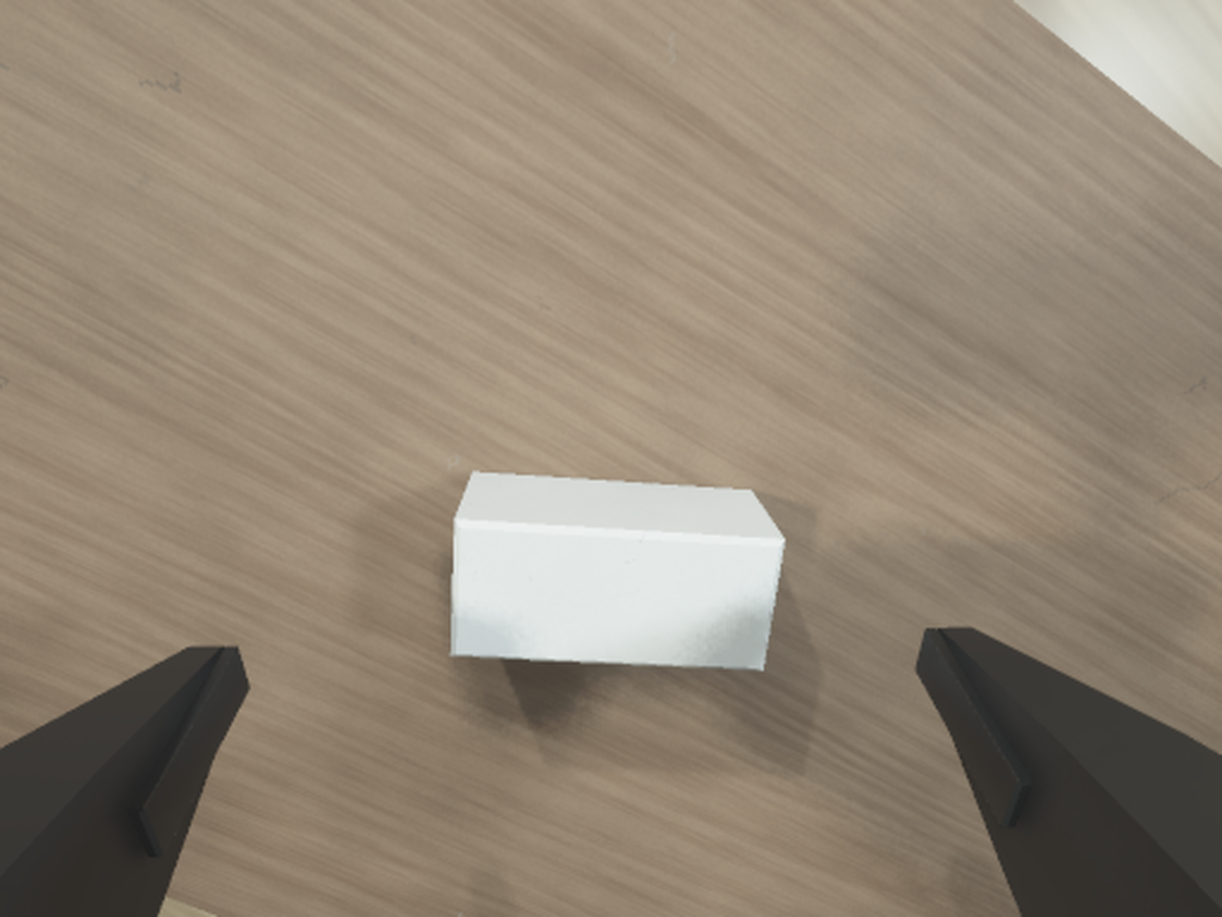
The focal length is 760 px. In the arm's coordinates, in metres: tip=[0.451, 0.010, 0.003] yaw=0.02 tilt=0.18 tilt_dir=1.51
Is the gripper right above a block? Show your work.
Block: pixel (612, 571)
Going straight down, the gripper lands at: (583, 581)
Gap right in the picture: about 0.005 m
Gap up in the picture: about 0.002 m
Picture right, in the arm's axes = (cos(yaw), sin(yaw)) = (cos(0.02), sin(0.02)) = (1.000, 0.020)
Picture up, in the arm's axes = (-sin(yaw), cos(yaw)) = (-0.020, 1.000)
Move = gap right * picture right + gap up * picture up = 0.005 * (1.000, 0.020) + 0.002 * (-0.020, 1.000) = (0.005, 0.002) m
Goal = tip + move = (0.451, 0.010) + (0.005, 0.002) = (0.456, 0.012) m
Distance to move = sqrt(0.005^2 + 0.002^2) = 0.005 m
Lined up (within 0.02 m)? 0.005 < 0.02, so yes
